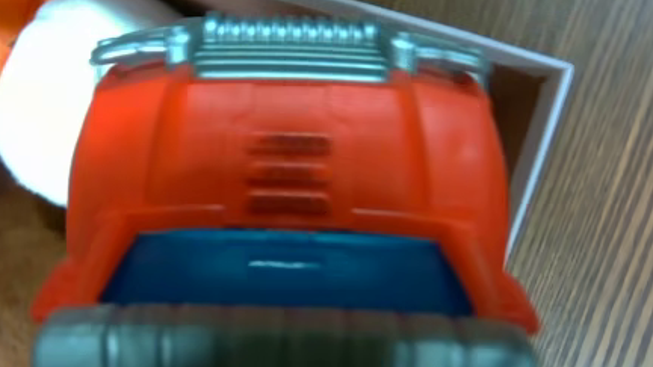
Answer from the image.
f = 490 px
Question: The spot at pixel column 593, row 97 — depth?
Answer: 19.2 centimeters.

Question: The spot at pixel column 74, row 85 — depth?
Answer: 13.6 centimeters.

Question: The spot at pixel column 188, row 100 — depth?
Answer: 6.2 centimeters.

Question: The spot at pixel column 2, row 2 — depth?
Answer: 14.7 centimeters.

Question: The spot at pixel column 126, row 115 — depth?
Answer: 6.1 centimeters.

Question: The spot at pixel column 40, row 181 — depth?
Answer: 14.8 centimeters.

